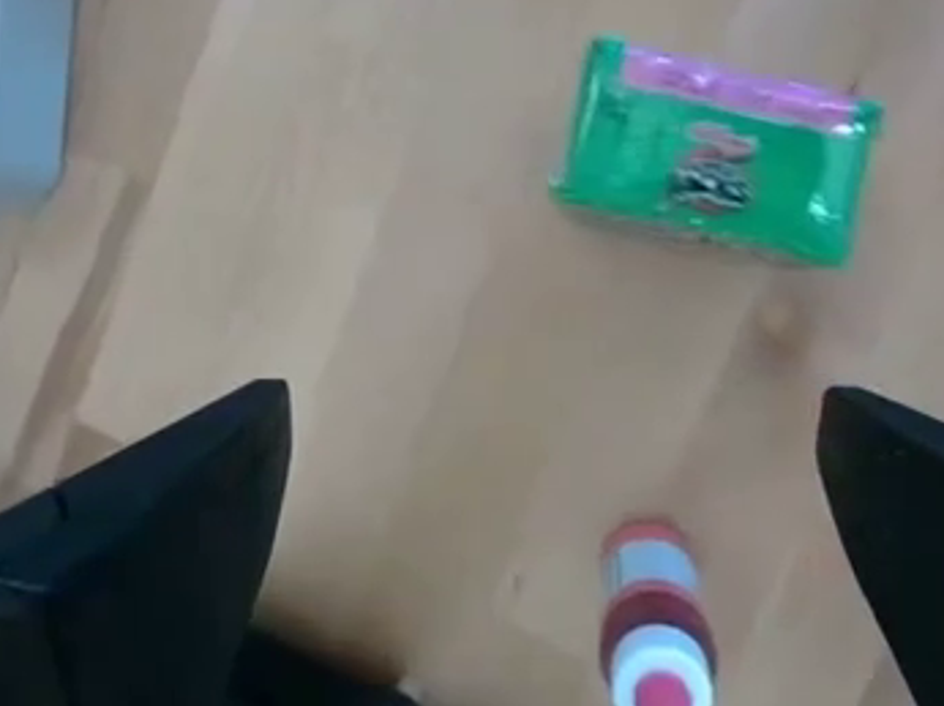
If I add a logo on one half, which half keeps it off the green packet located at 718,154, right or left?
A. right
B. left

B

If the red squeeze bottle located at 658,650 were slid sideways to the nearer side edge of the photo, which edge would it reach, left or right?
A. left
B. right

B

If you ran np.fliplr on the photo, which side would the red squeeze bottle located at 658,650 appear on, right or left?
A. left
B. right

A

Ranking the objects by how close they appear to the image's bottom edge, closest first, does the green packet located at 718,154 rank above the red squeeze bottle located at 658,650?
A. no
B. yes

A

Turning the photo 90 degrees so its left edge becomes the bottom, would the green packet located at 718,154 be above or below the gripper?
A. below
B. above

B

